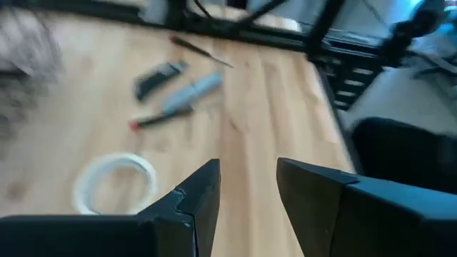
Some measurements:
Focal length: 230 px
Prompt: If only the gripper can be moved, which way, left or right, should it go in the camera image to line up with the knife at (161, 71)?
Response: Left.

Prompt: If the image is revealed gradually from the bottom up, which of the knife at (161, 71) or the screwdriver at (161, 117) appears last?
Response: The knife.

